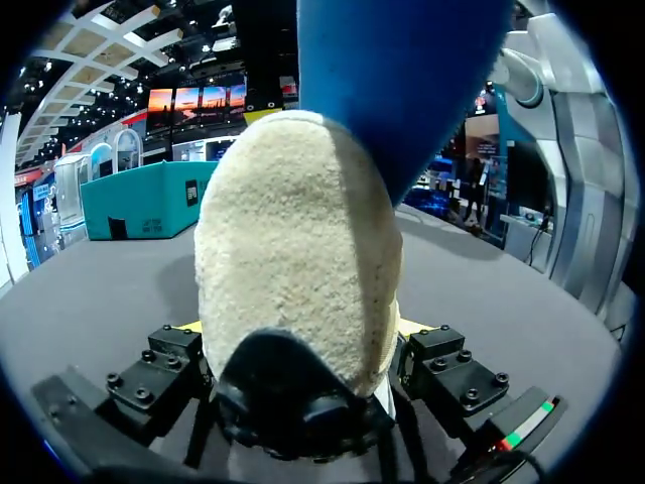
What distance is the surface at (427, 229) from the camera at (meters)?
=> 0.397 m
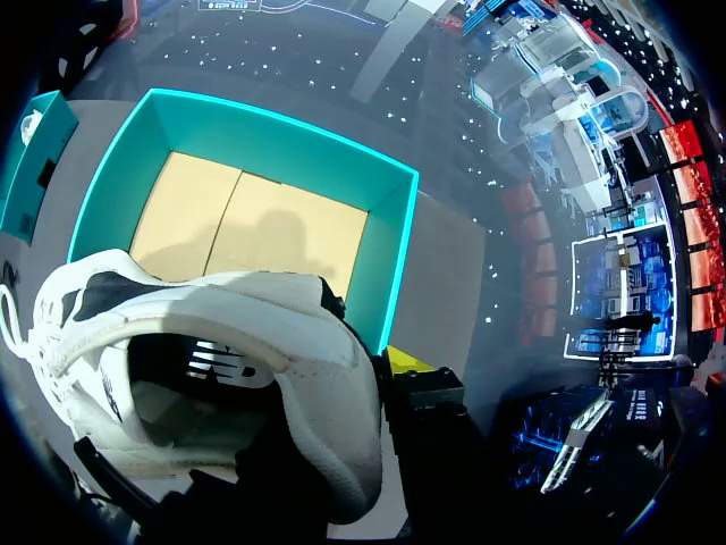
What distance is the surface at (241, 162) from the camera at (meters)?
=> 0.290 m
